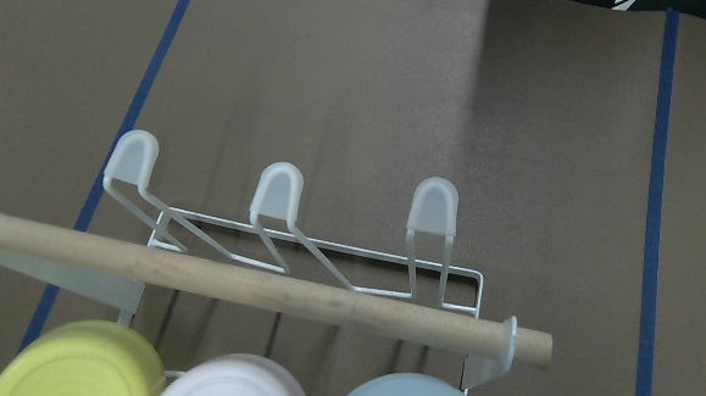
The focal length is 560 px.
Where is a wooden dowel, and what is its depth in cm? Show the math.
Location: (432, 327)
Opposite edges: (247, 303), (254, 270)
Size in pixels = sqrt((254 - 247)^2 + (303 - 270)^2) = 34 px
Actual size: about 1.2 cm
Depth = focal length * actual size / size in pixels = 560 * 1.2 / 34 = 19.8 cm
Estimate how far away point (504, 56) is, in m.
0.454
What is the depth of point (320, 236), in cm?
39.9
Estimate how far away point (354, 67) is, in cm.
45.2
